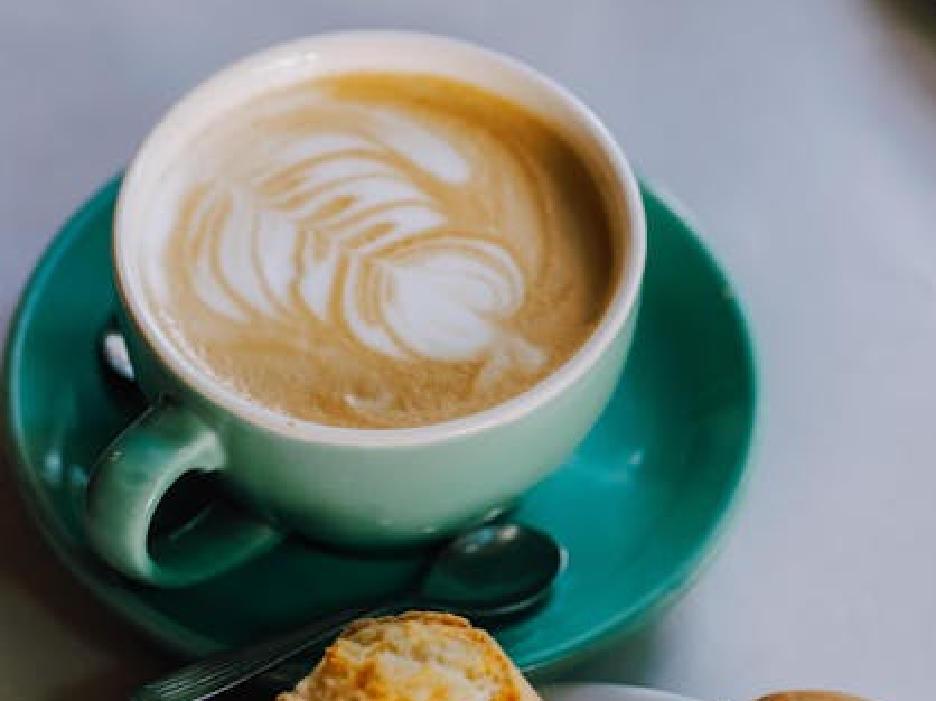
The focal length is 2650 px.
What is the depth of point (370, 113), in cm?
54.7
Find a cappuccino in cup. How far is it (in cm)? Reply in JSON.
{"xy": [359, 301], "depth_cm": 51.9}
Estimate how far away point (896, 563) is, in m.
0.557
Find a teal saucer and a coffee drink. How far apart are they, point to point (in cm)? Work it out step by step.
Teal saucer: pixel (583, 505), depth: about 54.1 cm
Coffee drink: pixel (377, 251), depth: about 52.7 cm
Gap across the image: about 6.5 cm
Depth gap = 54.1 - 52.7 = 1.4 cm
Total distance = sqrt(gap across the image^2 + depth gap^2) = sqrt(6.5^2 + 1.4^2) = 6.6 cm
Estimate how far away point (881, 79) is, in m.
0.643
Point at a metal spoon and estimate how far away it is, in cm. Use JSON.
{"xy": [444, 585], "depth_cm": 51.8}
